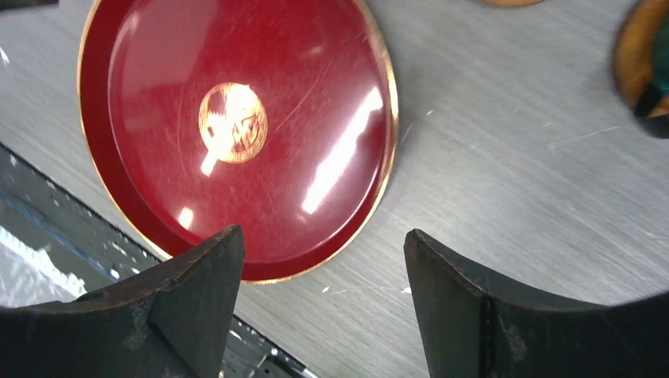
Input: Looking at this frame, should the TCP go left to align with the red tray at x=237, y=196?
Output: yes
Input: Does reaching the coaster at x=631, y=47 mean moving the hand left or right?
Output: right
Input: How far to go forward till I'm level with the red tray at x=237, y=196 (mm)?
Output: 130 millimetres
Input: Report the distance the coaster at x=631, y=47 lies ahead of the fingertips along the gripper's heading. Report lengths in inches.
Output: 5.2 inches
